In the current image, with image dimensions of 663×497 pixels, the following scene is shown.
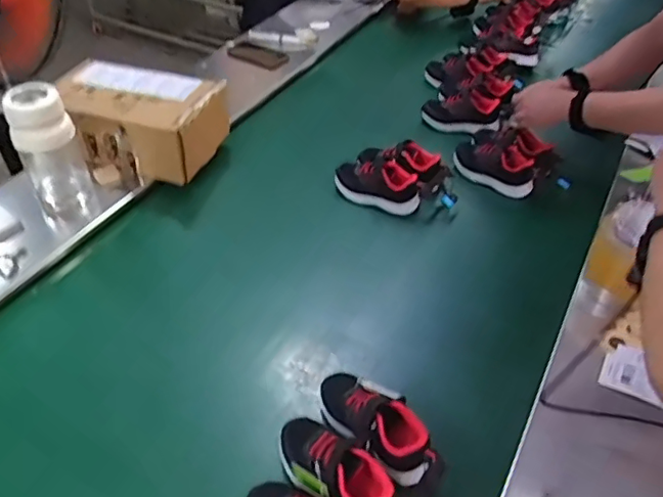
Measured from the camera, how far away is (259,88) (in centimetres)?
147.6

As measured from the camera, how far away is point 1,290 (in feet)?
3.028

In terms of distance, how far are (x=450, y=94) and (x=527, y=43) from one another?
370 millimetres

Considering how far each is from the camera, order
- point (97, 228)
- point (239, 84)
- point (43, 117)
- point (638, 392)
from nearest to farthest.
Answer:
point (638, 392), point (43, 117), point (97, 228), point (239, 84)

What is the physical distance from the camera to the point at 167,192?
1123 millimetres

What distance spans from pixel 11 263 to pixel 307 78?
82.1 cm

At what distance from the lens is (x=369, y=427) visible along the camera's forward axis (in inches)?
27.80

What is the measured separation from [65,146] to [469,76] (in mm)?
815

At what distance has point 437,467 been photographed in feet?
2.229

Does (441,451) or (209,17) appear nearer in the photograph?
(441,451)

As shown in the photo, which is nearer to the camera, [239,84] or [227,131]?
[227,131]

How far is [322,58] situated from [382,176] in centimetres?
54.6

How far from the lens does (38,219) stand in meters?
1.067

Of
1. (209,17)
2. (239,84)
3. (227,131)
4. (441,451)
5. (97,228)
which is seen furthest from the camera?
(209,17)

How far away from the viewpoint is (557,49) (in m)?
1.573

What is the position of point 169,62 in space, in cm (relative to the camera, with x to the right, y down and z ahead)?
(-67.5, -77.3, 248.4)

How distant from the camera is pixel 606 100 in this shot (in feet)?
3.250

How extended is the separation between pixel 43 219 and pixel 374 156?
0.606 m

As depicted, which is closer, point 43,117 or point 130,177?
point 43,117

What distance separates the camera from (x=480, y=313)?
108.8 cm

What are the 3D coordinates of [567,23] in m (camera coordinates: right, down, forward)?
(0.623, -0.596, 1.575)

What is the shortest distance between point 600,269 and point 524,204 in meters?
0.266

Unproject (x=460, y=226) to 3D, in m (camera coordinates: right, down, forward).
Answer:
(0.234, -0.040, 1.077)
